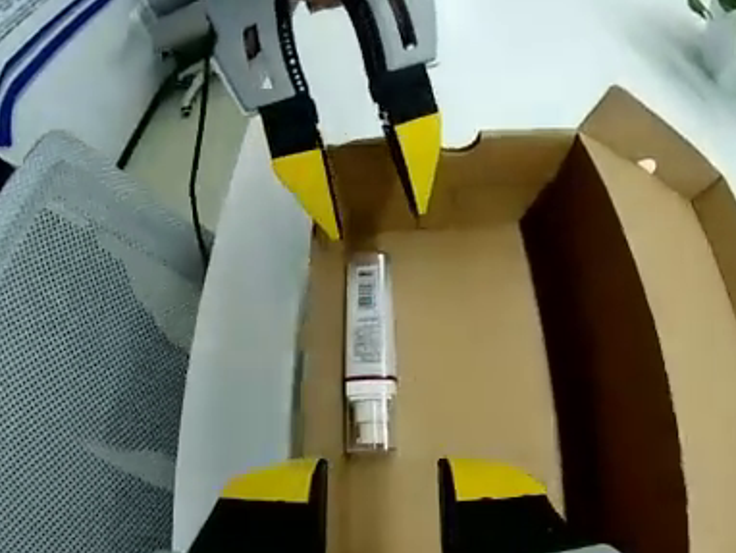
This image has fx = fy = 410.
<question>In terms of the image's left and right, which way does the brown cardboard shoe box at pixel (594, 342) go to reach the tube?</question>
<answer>left</answer>
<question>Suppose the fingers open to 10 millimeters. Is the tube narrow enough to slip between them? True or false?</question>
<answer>false</answer>
